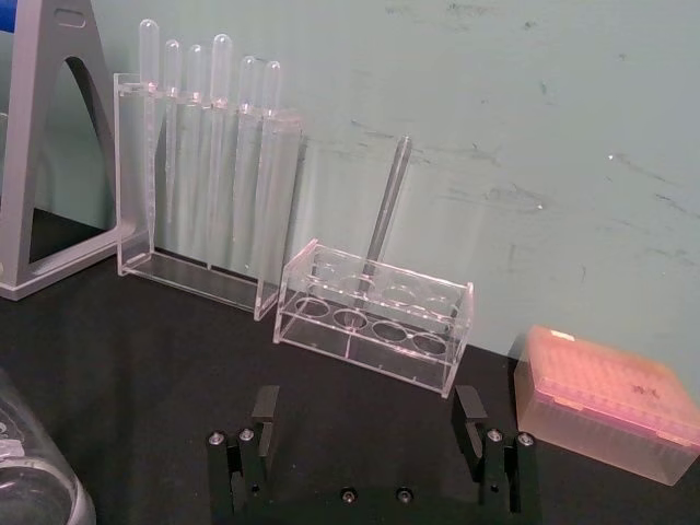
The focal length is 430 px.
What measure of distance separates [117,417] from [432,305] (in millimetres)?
280

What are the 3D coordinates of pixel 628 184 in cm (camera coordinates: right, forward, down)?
(22.6, 34.3, -6.3)

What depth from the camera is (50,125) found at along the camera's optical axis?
0.485 meters

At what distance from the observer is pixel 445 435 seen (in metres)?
0.318

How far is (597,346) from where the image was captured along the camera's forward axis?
0.372 metres

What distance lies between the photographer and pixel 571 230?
1.211 ft

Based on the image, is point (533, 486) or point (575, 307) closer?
point (533, 486)

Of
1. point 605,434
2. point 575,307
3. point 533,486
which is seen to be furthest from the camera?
point 575,307

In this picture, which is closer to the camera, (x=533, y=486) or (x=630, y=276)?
(x=533, y=486)

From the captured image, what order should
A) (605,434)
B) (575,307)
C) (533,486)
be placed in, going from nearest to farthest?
(533,486) < (605,434) < (575,307)

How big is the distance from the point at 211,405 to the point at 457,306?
0.784ft

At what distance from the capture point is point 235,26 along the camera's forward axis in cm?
38.6

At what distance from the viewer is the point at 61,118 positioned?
0.476 metres

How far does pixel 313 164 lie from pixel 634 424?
0.334 metres

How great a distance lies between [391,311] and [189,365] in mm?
197

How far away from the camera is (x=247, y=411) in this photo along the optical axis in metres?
0.301

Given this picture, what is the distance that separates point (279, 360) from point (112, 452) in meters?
0.137

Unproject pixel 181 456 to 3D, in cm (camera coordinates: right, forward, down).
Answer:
(-10.1, 25.9, 11.8)

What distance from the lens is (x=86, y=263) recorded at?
16.75 inches

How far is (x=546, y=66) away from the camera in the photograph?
32.9cm

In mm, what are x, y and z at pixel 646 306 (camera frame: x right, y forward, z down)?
(264, 376, 39)

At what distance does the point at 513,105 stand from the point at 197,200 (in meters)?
0.318
